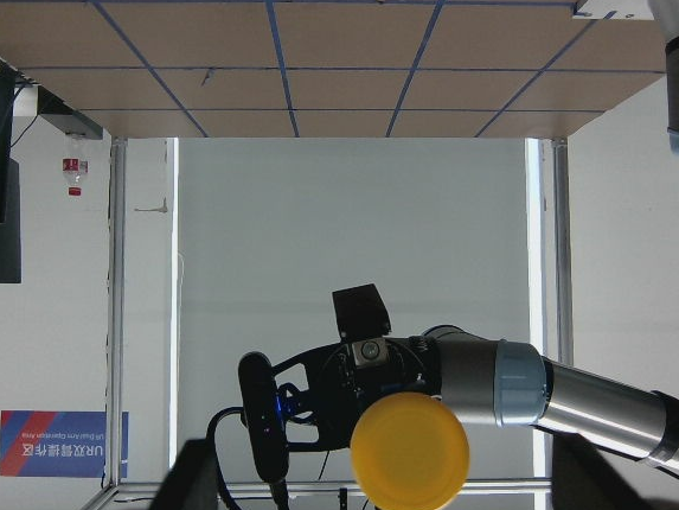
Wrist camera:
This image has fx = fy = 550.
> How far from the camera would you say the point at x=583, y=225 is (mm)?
It's about 2490 mm away.
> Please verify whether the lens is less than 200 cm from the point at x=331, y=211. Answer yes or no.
No
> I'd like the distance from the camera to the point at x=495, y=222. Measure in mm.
2521 mm from the camera.
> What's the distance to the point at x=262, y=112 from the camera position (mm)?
Estimated at 1244 mm.
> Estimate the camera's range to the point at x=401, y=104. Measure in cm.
I'd say 120.5 cm.
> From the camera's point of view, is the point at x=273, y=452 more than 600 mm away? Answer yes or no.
No
